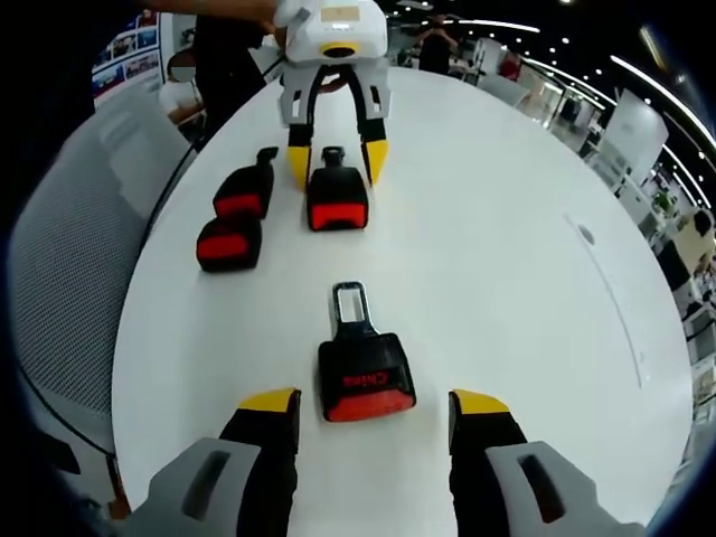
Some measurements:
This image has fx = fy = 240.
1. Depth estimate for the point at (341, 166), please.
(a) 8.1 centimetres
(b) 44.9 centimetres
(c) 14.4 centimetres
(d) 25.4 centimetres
d
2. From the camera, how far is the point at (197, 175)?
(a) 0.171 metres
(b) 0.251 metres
b
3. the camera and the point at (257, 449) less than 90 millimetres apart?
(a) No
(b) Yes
b
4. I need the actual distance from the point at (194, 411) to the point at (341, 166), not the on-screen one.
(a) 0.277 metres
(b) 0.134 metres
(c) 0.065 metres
a
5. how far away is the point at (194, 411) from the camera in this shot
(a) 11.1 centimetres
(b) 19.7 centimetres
a
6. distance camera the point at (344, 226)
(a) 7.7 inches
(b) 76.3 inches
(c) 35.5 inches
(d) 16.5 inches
a
